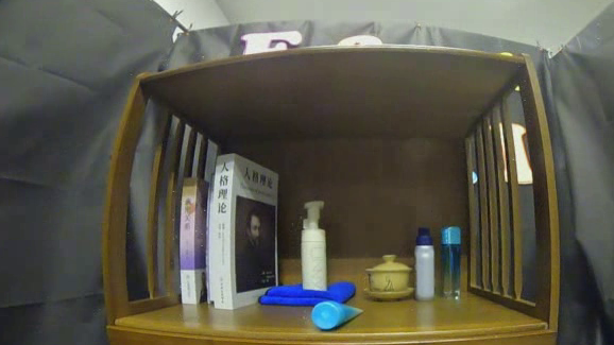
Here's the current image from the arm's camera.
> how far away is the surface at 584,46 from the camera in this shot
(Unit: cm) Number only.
111.9
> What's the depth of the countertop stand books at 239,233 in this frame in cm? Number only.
54.8
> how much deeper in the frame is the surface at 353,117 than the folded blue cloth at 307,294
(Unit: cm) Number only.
12.5
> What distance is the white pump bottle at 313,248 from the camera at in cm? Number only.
59.9
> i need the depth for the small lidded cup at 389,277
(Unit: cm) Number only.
53.5
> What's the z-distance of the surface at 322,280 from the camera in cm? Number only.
58.3
